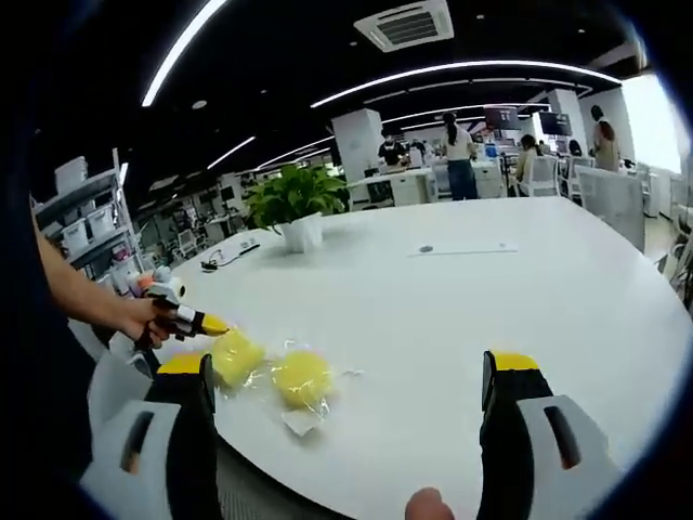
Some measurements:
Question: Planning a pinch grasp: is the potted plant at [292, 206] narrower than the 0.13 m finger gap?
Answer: nope

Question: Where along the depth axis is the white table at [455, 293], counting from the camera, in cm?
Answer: 38.8 cm

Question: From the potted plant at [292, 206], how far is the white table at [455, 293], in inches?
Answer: 22.9 in

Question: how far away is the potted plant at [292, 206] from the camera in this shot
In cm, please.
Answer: 75.1 cm

